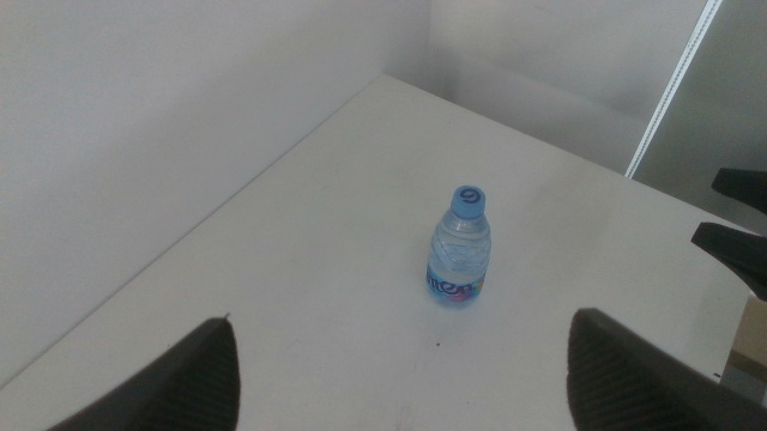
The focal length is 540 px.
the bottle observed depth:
54.0 cm.
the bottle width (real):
6.1 cm.
